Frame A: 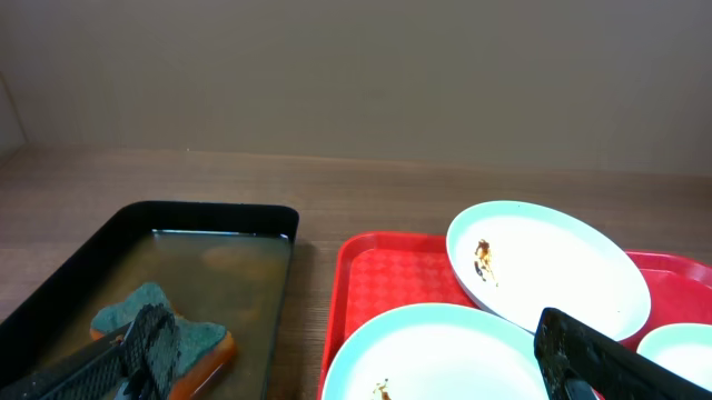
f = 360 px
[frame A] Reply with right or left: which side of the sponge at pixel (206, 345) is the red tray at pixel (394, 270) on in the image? Right
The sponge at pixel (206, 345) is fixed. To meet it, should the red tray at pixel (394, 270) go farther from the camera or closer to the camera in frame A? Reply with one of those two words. Closer
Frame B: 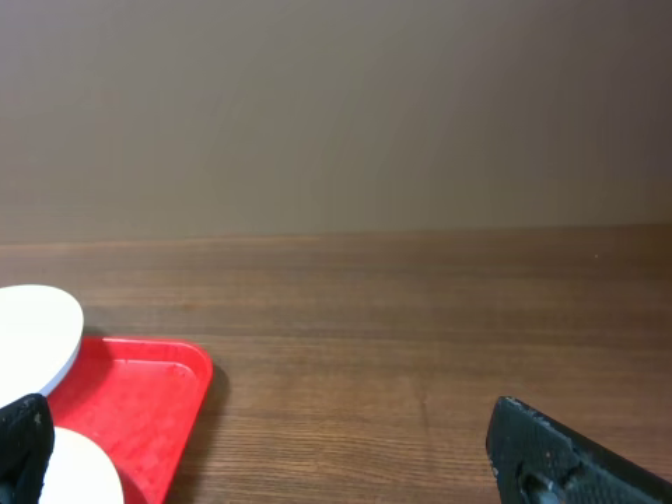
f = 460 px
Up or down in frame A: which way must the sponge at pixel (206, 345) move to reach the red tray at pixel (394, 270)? Up
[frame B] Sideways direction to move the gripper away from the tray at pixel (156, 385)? Right
